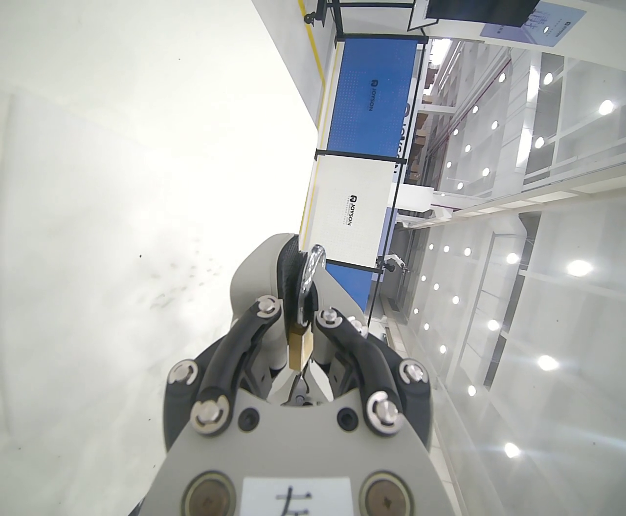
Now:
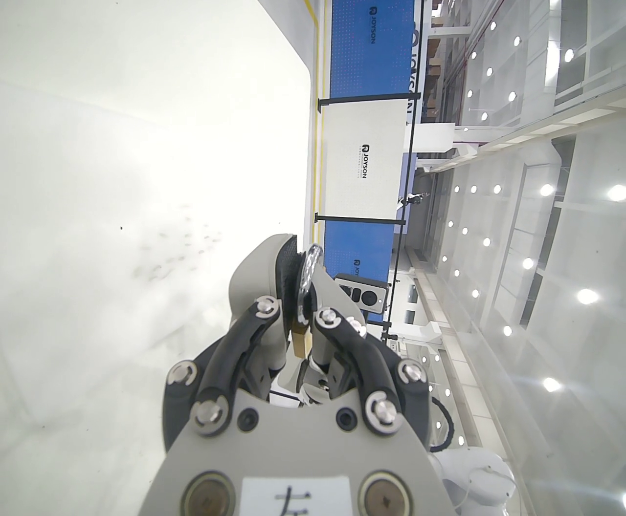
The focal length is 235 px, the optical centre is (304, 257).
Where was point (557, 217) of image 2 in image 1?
[521, 284]
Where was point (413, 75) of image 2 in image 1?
[402, 142]
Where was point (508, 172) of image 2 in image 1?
[478, 238]
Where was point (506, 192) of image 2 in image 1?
[476, 256]
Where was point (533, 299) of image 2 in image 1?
[497, 360]
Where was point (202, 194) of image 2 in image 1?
[213, 230]
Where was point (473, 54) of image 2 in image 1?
[455, 131]
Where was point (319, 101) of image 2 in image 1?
[316, 151]
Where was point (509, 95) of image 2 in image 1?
[484, 170]
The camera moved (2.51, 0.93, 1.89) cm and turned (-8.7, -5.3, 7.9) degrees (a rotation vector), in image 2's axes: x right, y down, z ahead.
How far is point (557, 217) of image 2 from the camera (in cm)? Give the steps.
Same point in image 1: (521, 284)
Lens distortion: too large to triangulate
Estimated depth ≈ 340.1 cm
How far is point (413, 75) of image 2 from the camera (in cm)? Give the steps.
Same point in image 1: (402, 142)
Lens distortion: too large to triangulate
Estimated depth ≈ 222.2 cm
